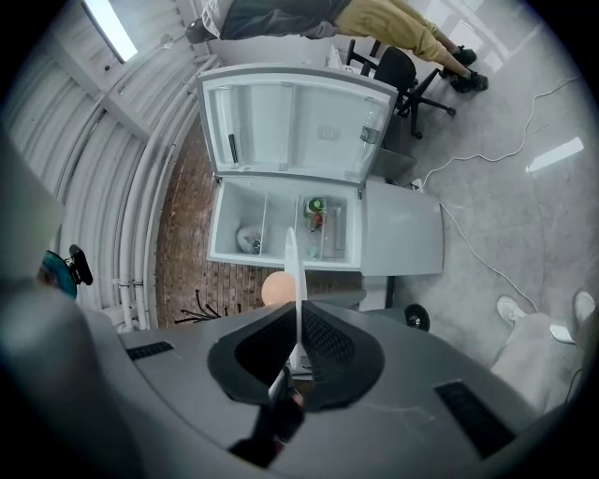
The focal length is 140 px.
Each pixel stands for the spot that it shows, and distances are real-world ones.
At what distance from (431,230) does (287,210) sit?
1052mm

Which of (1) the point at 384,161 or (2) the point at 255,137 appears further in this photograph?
(1) the point at 384,161

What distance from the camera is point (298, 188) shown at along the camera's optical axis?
81.0 centimetres

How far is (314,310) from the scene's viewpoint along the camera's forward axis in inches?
3.62

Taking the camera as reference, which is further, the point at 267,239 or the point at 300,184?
the point at 267,239

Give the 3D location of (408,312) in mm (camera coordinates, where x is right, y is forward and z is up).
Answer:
(920, 954, -650)

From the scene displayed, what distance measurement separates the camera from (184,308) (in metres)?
1.108

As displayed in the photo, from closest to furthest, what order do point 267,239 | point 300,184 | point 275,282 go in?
1. point 275,282
2. point 300,184
3. point 267,239

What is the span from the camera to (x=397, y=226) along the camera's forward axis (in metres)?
0.686

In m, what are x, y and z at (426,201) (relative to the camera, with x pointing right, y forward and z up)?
(0.817, 0.732, 0.226)

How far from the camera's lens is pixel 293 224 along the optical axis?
3.748 ft

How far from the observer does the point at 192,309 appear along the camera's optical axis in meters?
1.112

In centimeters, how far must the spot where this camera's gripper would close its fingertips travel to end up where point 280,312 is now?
1.9

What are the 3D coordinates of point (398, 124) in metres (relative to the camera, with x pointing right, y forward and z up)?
(1.044, 1.104, 1.199)

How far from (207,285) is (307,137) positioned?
55.61 inches

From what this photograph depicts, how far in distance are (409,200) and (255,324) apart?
974 mm

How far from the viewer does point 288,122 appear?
0.465 metres

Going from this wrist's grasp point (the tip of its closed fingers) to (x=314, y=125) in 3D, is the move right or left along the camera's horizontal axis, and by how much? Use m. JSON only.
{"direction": "right", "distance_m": 0.062}

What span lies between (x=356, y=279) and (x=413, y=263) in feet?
2.166

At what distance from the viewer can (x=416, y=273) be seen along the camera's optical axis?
66.9cm

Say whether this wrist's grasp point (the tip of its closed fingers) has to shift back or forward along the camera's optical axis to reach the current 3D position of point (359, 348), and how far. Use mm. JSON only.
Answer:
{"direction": "back", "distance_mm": 57}

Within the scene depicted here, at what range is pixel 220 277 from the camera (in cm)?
117.0

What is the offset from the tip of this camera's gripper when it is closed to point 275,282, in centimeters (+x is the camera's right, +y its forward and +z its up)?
(-2.0, 3.8, 0.4)

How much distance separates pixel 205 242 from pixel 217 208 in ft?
2.351

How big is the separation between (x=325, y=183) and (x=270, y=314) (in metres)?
0.732

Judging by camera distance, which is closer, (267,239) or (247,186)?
(247,186)

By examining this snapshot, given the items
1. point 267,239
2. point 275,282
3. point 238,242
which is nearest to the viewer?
point 275,282
